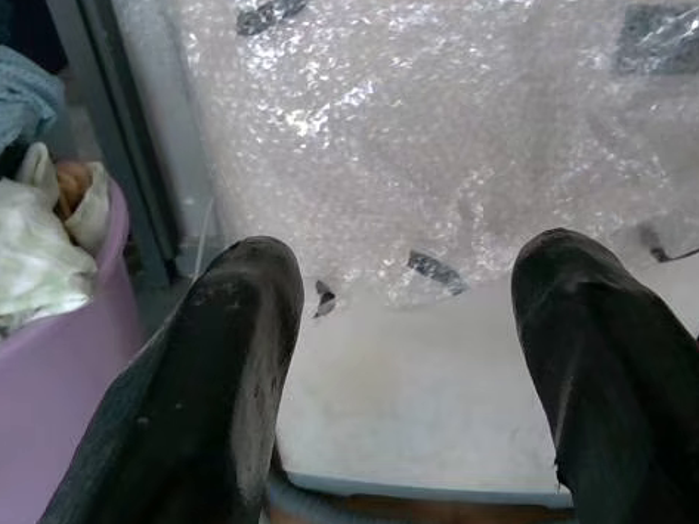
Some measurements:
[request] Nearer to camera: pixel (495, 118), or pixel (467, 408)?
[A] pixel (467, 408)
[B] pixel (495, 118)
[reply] [B]
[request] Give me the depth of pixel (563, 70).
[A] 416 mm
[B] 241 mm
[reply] [A]
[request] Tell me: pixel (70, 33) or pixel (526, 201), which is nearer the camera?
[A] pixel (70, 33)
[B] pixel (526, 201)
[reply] [B]
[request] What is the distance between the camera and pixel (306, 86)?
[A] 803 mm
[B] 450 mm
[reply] [B]
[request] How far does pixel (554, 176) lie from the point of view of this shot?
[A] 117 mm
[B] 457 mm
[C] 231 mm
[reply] [B]
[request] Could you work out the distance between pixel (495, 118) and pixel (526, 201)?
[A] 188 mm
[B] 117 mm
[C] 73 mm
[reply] [C]
